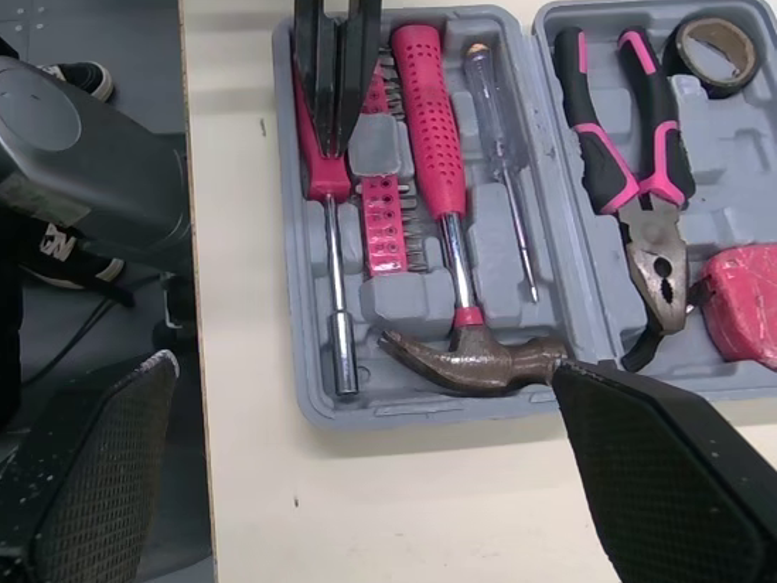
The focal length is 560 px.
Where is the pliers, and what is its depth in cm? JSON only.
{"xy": [646, 203], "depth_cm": 24.7}
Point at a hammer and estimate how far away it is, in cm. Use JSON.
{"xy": [480, 365], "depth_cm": 21.9}
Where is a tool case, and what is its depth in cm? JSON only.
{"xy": [589, 307], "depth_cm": 22.7}
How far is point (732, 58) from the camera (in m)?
0.272
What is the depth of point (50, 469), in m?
0.062
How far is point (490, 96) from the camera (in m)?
0.261
